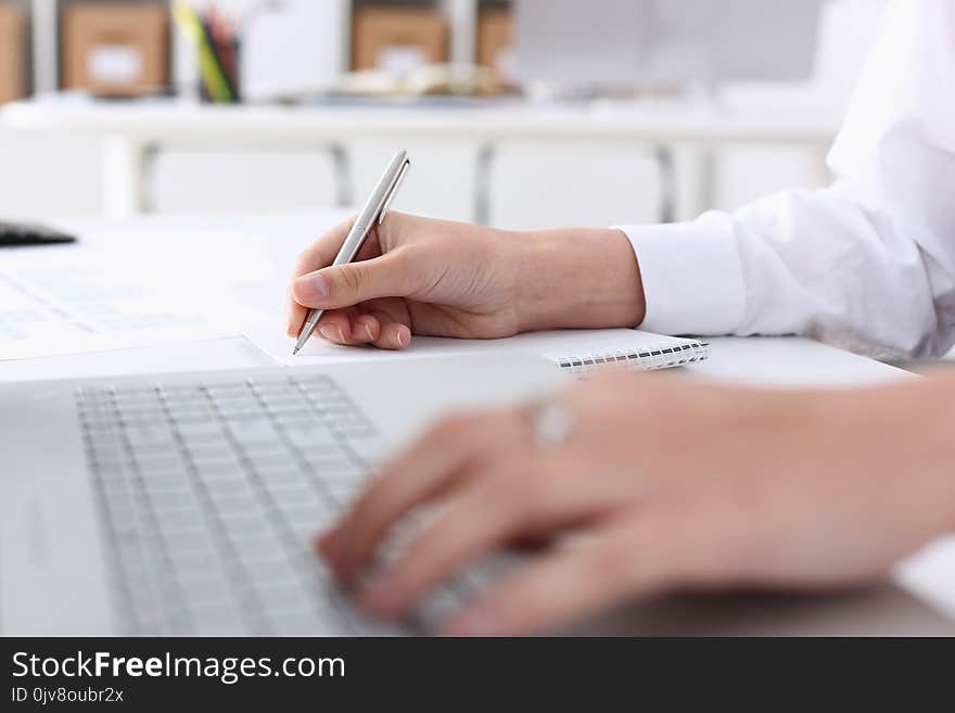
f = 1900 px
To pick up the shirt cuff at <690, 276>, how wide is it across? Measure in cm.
6.2 centimeters

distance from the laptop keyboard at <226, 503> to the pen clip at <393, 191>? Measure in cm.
38.0 centimeters

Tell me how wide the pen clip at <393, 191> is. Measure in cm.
0.4 centimeters

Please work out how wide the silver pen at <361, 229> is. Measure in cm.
1.0 centimeters

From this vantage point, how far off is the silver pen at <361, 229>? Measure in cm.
109.2 centimeters

